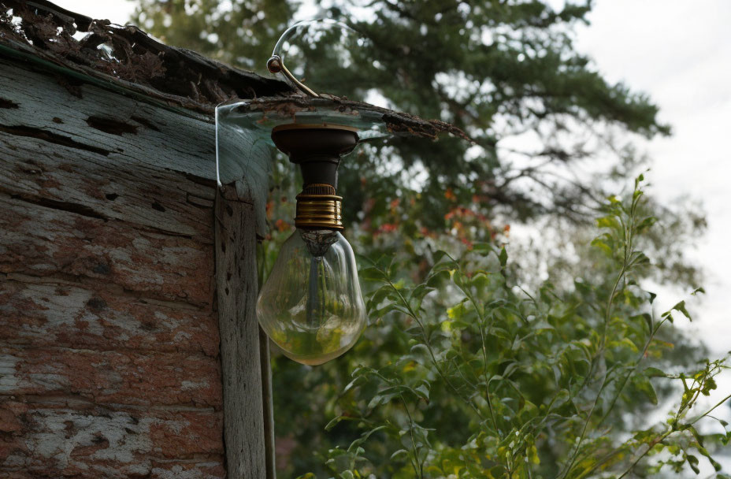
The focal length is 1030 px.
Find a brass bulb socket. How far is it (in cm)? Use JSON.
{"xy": [319, 211], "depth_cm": 89.8}
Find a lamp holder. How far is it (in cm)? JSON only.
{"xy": [317, 169], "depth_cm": 90.8}
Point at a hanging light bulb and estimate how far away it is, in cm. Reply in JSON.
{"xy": [315, 257], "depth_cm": 91.3}
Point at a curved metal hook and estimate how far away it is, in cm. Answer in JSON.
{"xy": [289, 34], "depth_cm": 100.3}
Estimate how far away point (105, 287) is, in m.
0.868
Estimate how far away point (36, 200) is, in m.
0.836
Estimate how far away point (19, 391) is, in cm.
80.4
